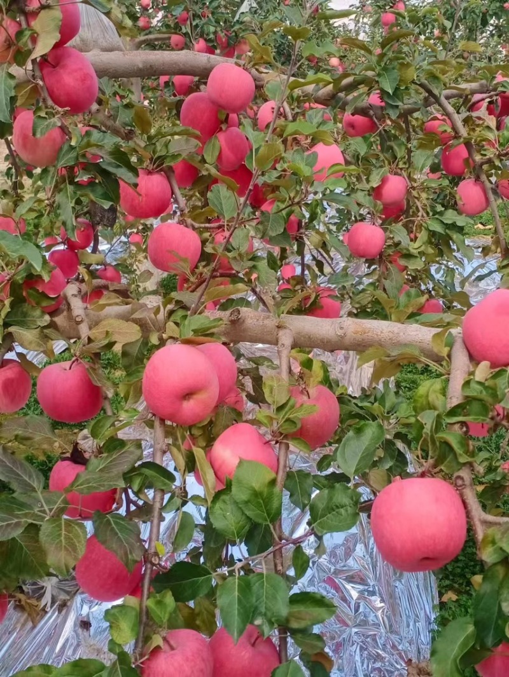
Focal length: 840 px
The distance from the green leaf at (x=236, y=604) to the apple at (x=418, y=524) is 7.3 in.
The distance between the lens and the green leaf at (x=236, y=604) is 28.9 in.
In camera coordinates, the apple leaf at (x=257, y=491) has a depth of 30.6 in.
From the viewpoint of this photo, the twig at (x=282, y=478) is 32.9 in away.
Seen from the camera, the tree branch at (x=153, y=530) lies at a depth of 32.6 in.
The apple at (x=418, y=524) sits 30.8 in from the camera.
